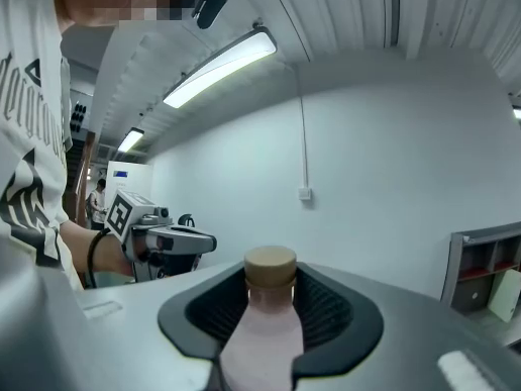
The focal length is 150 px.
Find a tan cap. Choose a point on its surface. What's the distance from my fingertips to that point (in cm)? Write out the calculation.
Where the fingertips would meet: pixel (262, 261), depth ~ 10.7 cm
Tan cap: pixel (271, 268), depth ~ 8.2 cm
Forward = object depth - fingertip depth = 8.2 - 10.7 = -2.5 cm
Right of the fingertips ~ 0.7 cm
Down from the fingertips ~ -0.8 cm
Total distance = sqrt(forward**2 + right**2 + down**2) = sqrt((-2.5)**2 + 0.7**2 + (-0.8)**2) = 2.7 cm
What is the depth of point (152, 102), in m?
1.64
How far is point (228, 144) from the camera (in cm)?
158.0
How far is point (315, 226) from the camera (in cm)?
107.3
